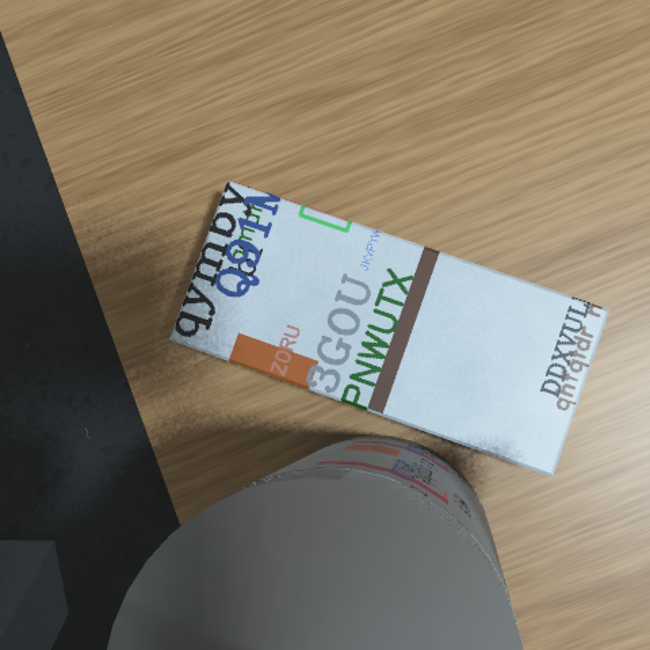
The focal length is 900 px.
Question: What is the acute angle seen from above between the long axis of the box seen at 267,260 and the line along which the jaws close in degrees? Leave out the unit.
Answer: 19

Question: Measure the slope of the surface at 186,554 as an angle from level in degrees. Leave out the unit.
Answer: 60

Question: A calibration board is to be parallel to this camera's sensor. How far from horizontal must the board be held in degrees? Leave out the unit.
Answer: 9

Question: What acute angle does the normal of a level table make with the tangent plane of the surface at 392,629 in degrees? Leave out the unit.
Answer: 30

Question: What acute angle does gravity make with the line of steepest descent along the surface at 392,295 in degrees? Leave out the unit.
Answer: 90

